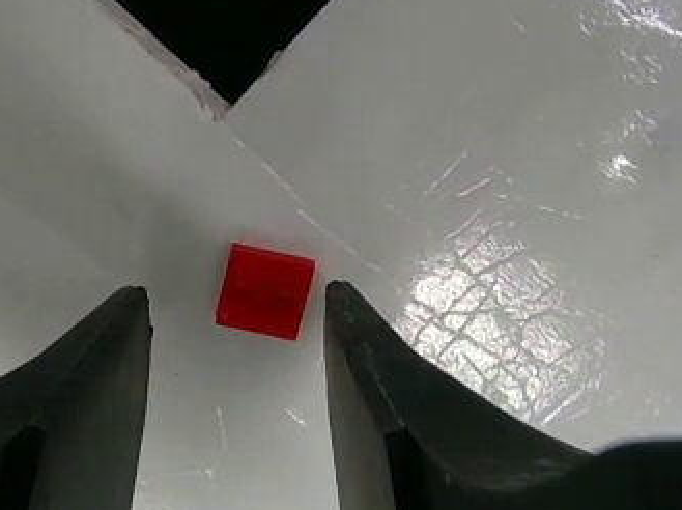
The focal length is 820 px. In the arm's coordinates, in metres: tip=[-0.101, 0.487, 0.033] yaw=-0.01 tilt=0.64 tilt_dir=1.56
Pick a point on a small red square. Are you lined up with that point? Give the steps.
Small red square: at (268, 285)
Where the gripper would land if it went straight down: (238, 286)
Offset right in the image: about 0.006 m
Offset up in the image: about 0.001 m
Image right, in the arm's axes = (cos(yaw), sin(yaw)) = (cos(-0.01), sin(-0.01)) = (1.000, -0.010)
Image up, in the arm's axes = (-sin(yaw), cos(yaw)) = (0.010, 1.000)
Move = offset right * image right + offset up * image up = 0.006 * (1.000, -0.010) + 0.001 * (0.010, 1.000) = (0.006, 0.001) m
New position = tip + move = (-0.101, 0.487) + (0.006, 0.001) = (-0.095, 0.488) m
Distance to move = sqrt(0.006^2 + 0.001^2) = 0.006 m
Lined up (within 0.02 m)? 0.006 < 0.02, so yes
